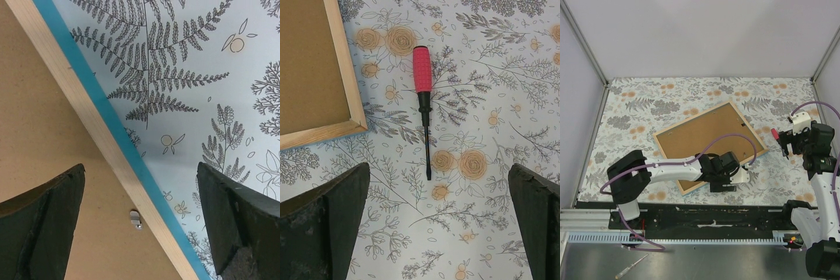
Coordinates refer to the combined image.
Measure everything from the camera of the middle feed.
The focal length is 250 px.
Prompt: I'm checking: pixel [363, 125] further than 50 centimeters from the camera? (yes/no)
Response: no

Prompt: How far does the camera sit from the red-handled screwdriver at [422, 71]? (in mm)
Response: 292 millimeters

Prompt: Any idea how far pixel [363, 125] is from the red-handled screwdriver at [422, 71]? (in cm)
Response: 9.3 centimeters

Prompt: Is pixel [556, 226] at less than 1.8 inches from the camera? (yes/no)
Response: no

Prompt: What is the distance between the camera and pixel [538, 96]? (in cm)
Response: 33.7 centimeters

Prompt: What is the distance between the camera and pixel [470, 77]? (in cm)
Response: 32.3 centimeters

